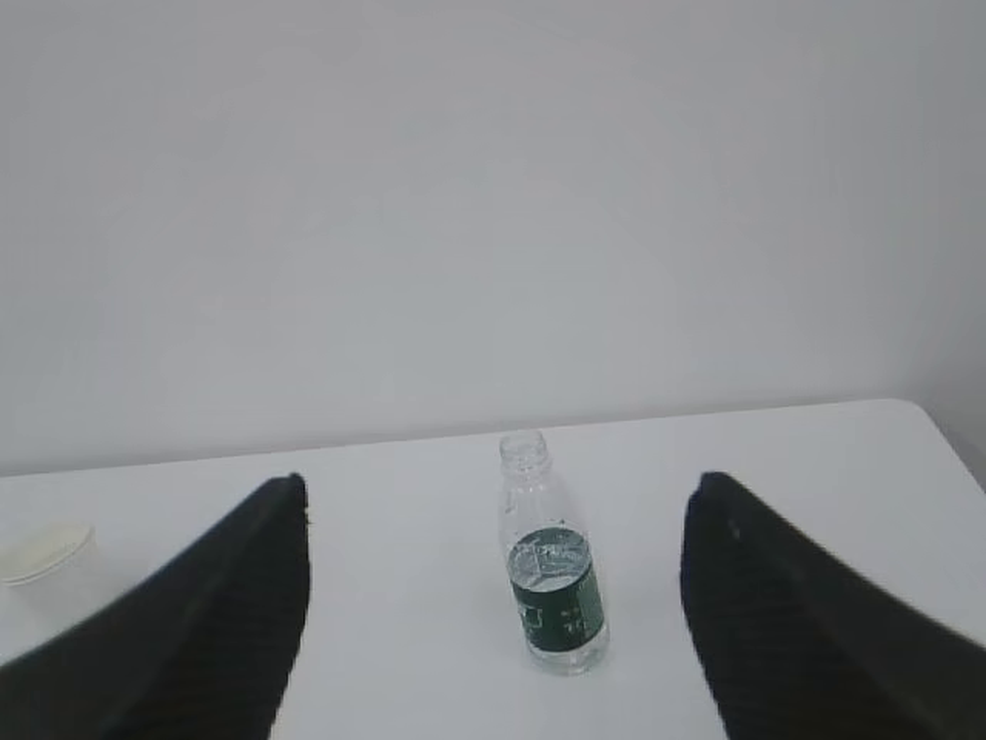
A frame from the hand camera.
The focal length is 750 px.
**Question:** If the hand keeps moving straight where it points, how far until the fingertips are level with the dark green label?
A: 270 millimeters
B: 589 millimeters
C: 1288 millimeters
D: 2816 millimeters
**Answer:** A

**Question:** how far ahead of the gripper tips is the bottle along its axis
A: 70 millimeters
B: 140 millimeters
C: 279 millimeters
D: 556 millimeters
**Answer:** C

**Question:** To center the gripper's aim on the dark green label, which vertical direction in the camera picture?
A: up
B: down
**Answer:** B

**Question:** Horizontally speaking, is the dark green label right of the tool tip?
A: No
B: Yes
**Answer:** B

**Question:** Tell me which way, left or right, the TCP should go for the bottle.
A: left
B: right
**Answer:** B

